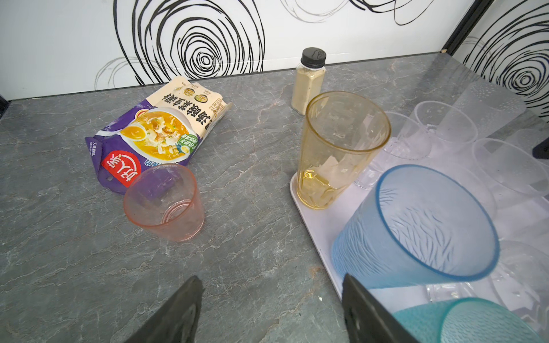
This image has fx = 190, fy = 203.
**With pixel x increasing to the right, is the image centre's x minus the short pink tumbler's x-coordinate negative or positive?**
positive

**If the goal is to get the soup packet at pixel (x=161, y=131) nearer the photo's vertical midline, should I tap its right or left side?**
left

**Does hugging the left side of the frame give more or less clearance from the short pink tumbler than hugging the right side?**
less

